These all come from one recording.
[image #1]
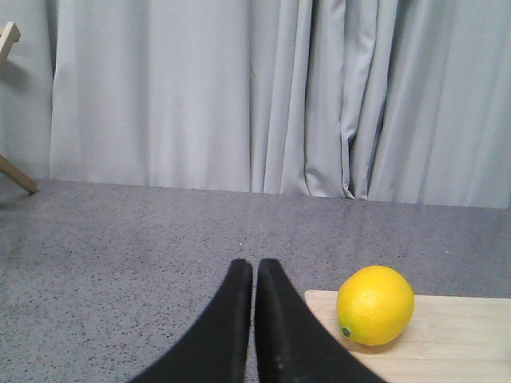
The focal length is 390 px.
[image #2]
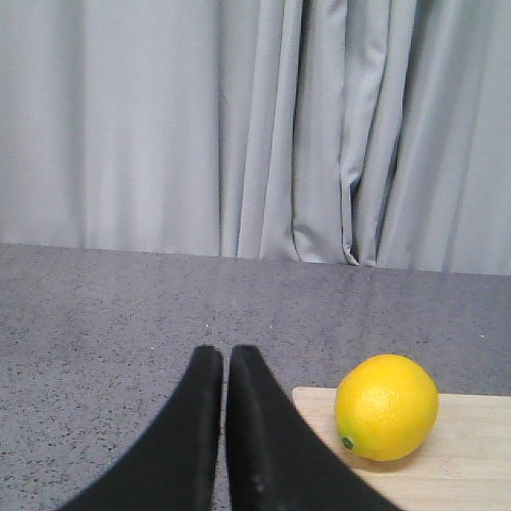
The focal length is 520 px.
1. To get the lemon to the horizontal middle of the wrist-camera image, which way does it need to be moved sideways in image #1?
left
